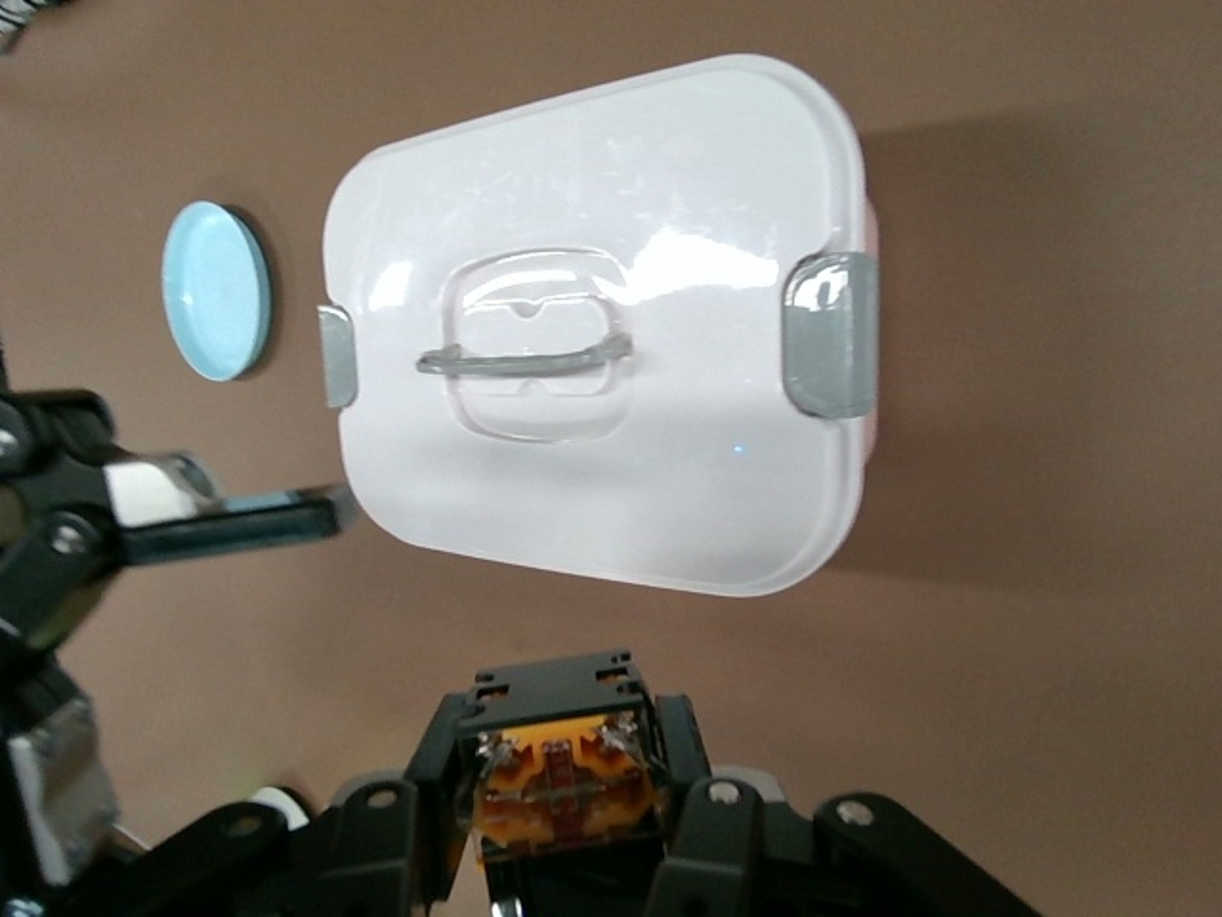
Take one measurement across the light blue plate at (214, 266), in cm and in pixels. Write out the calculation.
Actual span ≈ 18.3 cm
Edge pixels: (216, 205), (216, 379)
Span in the image = 379 − 205 = 174 px
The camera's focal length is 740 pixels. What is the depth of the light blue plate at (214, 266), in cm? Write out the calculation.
Distance from the camera = focal length × actual span / span in the image = 740 × 18.3 / 174 = 77.8 cm
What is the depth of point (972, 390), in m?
0.412
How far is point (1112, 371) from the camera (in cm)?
37.5
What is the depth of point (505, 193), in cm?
37.7
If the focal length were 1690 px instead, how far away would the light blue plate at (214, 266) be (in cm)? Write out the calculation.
Distance from the camera = focal length × actual span / span in the image = 1690 × 18.3 / 174 = 177.7 cm
